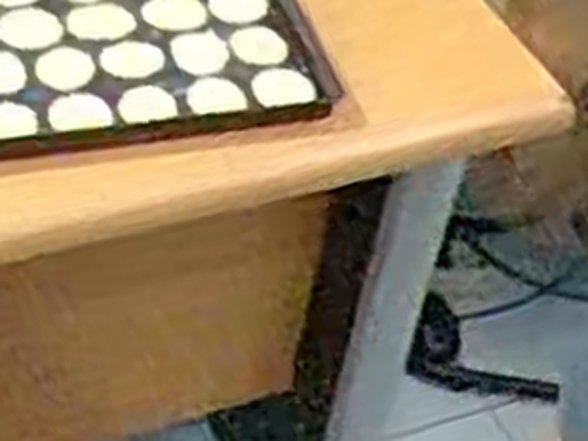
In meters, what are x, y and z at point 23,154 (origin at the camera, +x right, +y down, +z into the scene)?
(-0.160, -0.039, 0.870)

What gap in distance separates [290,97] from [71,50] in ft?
0.475

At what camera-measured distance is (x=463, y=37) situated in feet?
3.754

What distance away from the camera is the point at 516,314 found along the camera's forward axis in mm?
1680

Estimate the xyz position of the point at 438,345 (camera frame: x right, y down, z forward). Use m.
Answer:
(0.152, 0.132, 1.588)

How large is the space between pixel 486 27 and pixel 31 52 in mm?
381

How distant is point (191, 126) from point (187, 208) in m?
0.060

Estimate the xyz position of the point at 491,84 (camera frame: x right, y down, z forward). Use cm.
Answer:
(15.3, -10.6, 117.0)

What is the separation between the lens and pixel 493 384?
5.485 feet

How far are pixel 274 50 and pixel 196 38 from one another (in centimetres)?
5.2

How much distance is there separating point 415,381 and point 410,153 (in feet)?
2.189

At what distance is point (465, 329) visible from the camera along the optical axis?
1639 millimetres

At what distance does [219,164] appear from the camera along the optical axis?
0.877m

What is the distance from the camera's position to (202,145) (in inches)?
34.72

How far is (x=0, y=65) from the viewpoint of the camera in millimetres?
928

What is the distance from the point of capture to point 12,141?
2.860 feet

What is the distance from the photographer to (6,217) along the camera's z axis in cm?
84.5
